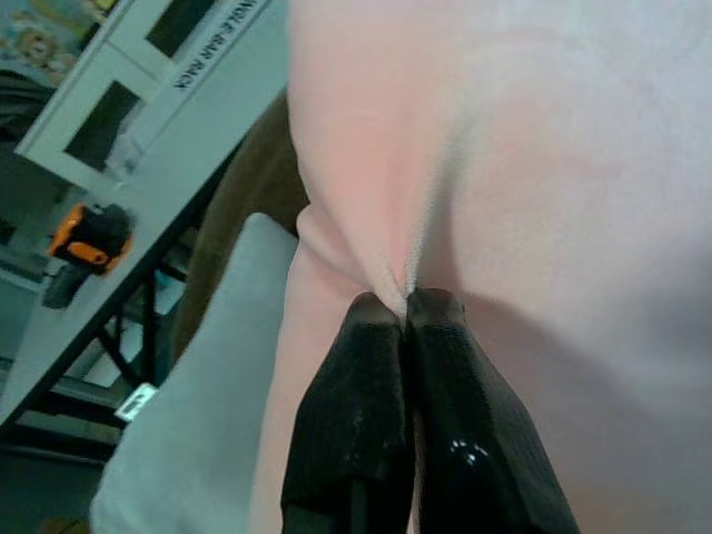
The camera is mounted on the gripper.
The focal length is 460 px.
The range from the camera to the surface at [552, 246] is 4.1 in.
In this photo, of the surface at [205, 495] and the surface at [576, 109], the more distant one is the surface at [205, 495].
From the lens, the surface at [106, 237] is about 25.2 in away.
